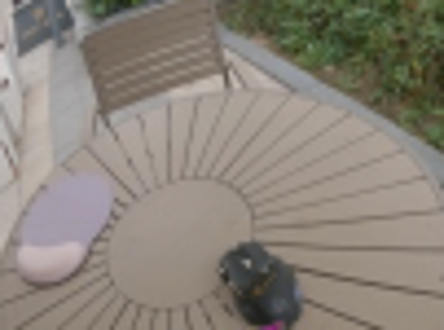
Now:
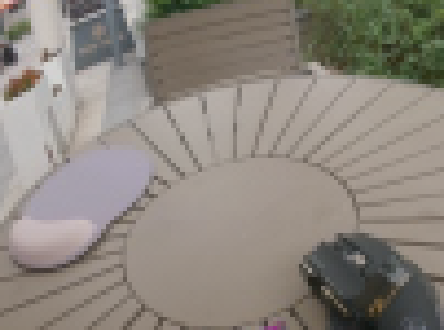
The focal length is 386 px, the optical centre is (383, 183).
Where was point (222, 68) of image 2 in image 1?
[154, 68]
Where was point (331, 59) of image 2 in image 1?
[260, 28]
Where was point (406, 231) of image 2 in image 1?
[287, 234]
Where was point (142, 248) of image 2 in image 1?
[118, 259]
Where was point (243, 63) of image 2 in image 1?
[173, 62]
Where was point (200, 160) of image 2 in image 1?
[145, 183]
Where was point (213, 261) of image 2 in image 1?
[165, 265]
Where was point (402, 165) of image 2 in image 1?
[287, 180]
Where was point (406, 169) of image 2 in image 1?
[290, 184]
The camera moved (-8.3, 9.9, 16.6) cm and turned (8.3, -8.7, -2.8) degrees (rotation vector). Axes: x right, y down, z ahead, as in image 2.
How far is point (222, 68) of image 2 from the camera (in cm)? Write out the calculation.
Match in image 1: (154, 68)
Lens distortion: too large to triangulate
Depth by eye ≈ 105.8 cm
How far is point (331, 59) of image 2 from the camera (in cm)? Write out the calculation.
Match in image 1: (260, 28)
Lens distortion: too large to triangulate
Depth by eye ≈ 276.7 cm
